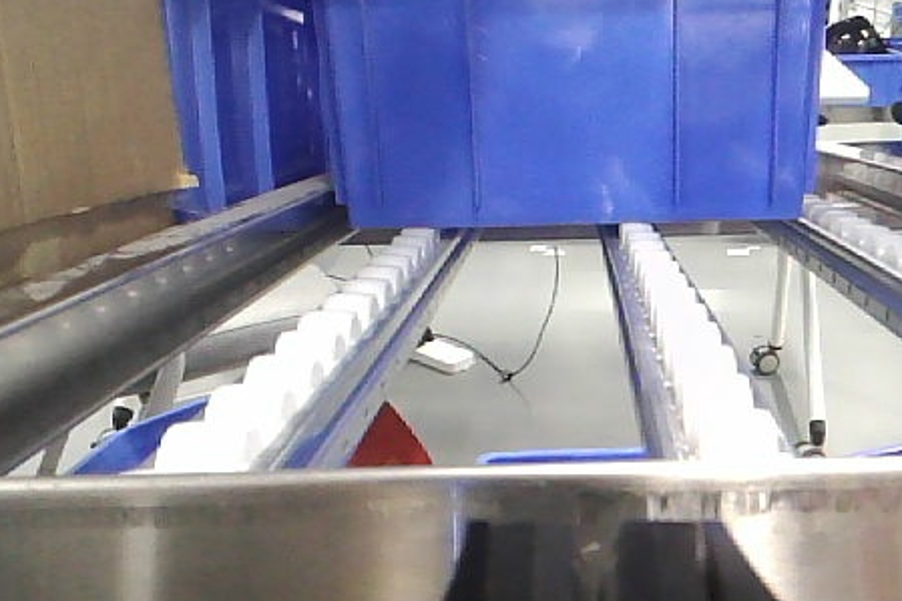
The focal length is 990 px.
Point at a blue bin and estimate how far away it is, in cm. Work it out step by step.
Position in the image: (577, 93)
Edges: (322, 95), (816, 86)
Apparent size = √((816 - 322)² + (95 - 86)²) = 494 px
Actual size ≈ 34.6 cm
Depth = focal length × actual size / apparent size = 990 × 34.6 / 494 = 69.3 cm
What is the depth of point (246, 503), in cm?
20.0
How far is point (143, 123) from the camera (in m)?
0.576
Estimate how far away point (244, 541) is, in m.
0.200
